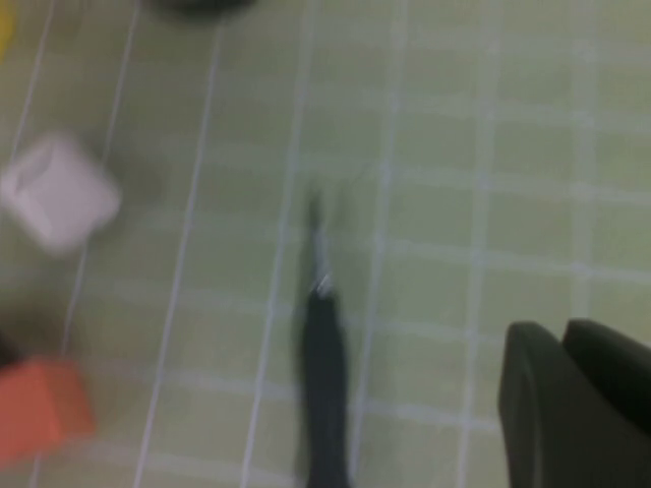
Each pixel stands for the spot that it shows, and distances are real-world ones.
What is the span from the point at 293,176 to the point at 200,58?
8.4cm

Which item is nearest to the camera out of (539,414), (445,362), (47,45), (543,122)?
(539,414)

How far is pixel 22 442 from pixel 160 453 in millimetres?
59

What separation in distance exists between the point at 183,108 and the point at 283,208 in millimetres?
77

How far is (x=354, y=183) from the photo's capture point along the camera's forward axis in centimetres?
30.8

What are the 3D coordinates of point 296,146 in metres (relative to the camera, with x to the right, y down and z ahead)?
(-0.010, -0.053, 0.314)

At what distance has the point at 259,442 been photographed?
28.5 centimetres

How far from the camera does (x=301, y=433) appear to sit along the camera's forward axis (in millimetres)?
284

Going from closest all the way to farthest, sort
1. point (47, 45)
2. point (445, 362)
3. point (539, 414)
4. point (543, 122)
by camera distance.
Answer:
point (539, 414), point (445, 362), point (543, 122), point (47, 45)

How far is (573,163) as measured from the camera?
11.97 inches

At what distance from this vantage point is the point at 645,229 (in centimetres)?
29.5

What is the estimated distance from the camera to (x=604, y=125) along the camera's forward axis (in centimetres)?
30.8

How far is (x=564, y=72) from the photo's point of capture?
0.315 metres

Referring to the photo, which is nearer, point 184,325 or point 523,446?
point 523,446

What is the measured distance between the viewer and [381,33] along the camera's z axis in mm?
326

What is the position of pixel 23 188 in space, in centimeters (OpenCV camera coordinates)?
(-13.7, -2.9, 28.9)

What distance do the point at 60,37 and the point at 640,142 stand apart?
307 millimetres

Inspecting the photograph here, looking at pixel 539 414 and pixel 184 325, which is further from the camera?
pixel 184 325

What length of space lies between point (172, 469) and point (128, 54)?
0.215m

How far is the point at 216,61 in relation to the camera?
32.8 cm

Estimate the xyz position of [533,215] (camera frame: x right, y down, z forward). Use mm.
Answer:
(105, -17, 299)

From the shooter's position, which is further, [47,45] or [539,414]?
[47,45]

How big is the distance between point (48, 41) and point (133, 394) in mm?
197
